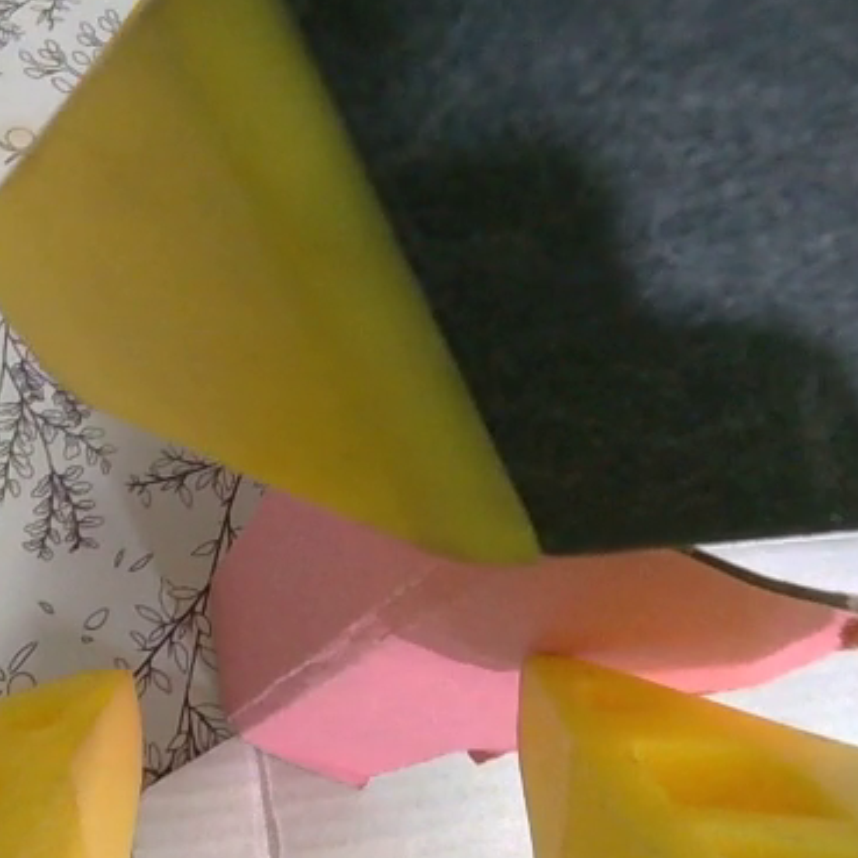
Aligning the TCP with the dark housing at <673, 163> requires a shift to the right.
